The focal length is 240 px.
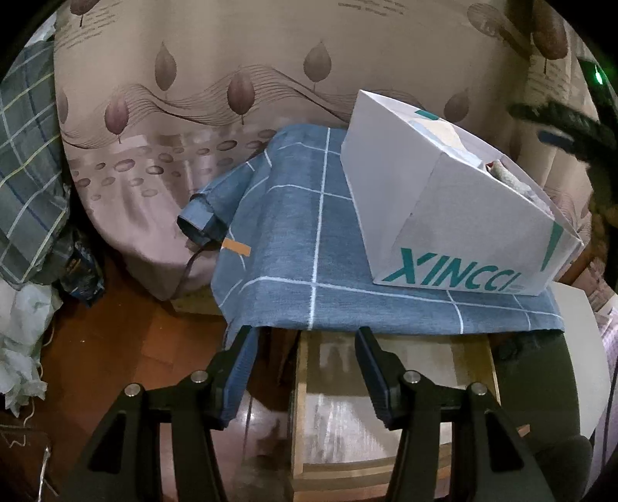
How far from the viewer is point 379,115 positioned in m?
0.173

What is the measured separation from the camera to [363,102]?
21.3cm

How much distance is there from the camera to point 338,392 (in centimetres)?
32.7

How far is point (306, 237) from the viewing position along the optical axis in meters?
0.201

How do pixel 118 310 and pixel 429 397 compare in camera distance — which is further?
pixel 118 310

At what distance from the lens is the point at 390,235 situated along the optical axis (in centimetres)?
15.6

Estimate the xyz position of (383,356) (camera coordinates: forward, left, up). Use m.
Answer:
(0.090, -0.033, -0.037)

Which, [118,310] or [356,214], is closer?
[356,214]

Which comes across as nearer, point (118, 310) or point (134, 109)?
point (134, 109)

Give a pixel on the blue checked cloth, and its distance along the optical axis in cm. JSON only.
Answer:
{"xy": [293, 239], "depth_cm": 19.7}

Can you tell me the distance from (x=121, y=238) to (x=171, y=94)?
342 mm

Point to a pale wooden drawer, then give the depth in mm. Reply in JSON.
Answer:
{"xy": [351, 418], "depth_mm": 302}

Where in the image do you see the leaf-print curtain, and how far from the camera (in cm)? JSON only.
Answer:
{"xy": [216, 77], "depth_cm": 29.5}

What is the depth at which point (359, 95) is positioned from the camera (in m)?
0.226

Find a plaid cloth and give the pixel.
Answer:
(27, 154)

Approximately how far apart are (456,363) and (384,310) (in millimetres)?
361

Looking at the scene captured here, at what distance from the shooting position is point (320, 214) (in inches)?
8.89

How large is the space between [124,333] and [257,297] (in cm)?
65.8

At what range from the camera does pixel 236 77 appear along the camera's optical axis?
313 mm

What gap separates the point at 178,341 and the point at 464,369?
27.72 inches

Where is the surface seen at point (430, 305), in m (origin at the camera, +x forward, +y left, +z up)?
(0.173, -0.103, -0.032)

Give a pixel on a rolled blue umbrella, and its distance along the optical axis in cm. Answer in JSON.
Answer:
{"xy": [201, 222], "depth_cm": 40.4}

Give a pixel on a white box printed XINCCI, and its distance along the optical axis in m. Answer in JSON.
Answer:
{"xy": [456, 216], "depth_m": 0.125}
